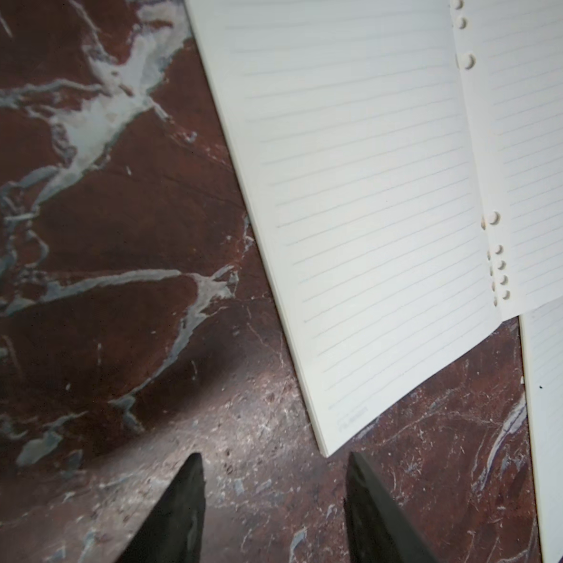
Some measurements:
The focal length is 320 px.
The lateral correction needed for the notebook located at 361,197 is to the right.
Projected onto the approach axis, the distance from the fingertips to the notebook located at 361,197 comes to 94 millimetres.
